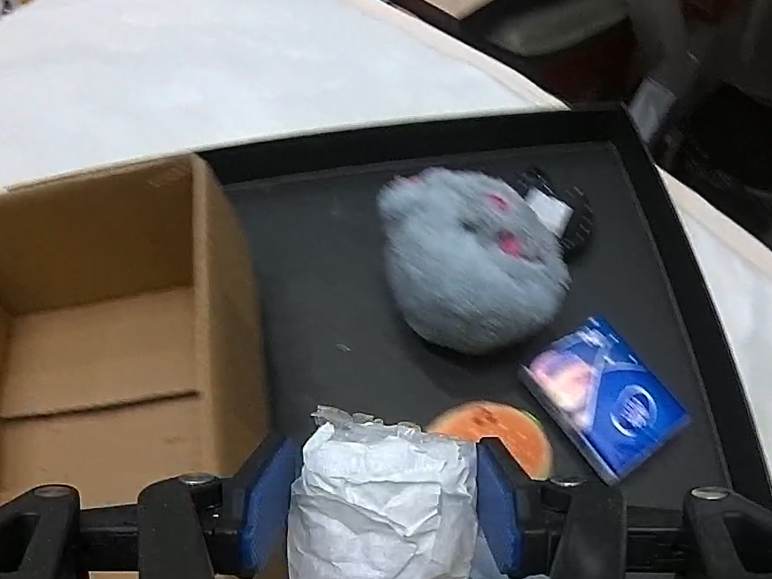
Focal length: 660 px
If a box is put right beside the grey plush toy on its right-hand side in the picture, is it horizontally closer to the blue tissue pack than the grey plush toy is?
=> yes
Panning a tight window horizontally from the grey plush toy toward the blue tissue pack: is that a pan to the right or left?
=> right
